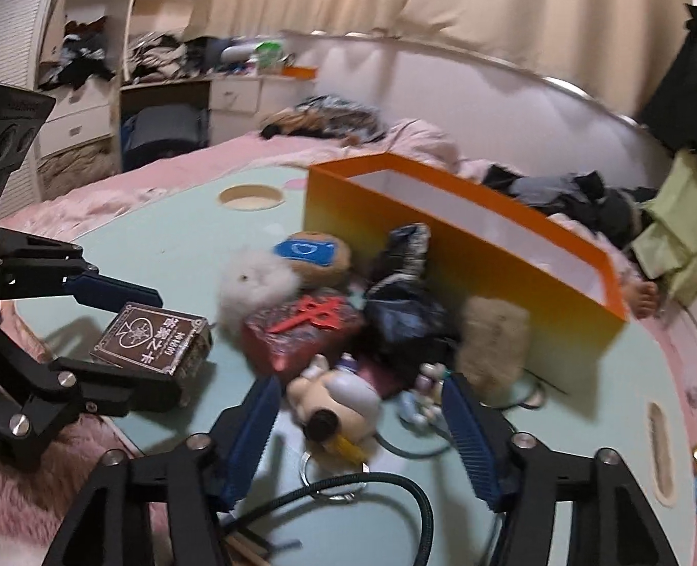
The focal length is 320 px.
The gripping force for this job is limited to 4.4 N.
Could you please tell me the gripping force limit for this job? The gripping force limit is 4.4 N.
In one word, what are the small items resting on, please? Table
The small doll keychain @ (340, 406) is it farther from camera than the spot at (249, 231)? No
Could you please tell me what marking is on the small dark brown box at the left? White characters and a line emblem
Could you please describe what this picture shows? Black robot grippers are around a pale green table holding a pile of small items, including a cartoon-like figure on a key ring and a fluffy white ball, with an orange-edged open box behind them and clothes scattered around the room.
